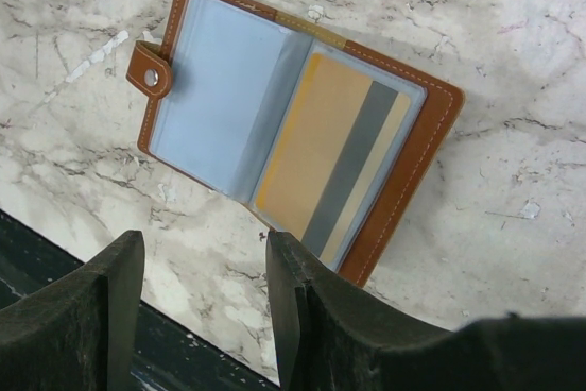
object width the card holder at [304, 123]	9.7 centimetres
